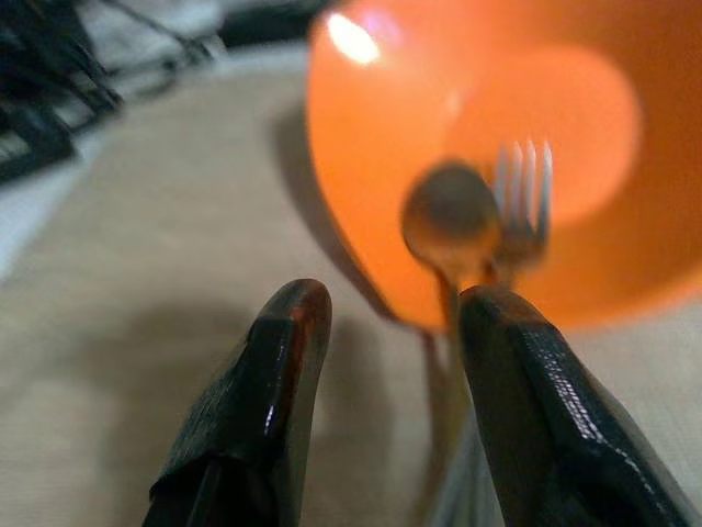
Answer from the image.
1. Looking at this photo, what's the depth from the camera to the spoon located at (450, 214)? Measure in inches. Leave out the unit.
7
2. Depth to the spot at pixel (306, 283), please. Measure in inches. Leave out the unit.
4
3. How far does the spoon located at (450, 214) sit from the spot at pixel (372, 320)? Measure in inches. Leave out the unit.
2
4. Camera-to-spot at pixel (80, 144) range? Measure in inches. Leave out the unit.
13
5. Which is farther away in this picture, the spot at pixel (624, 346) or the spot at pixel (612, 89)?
spot at pixel (612, 89)
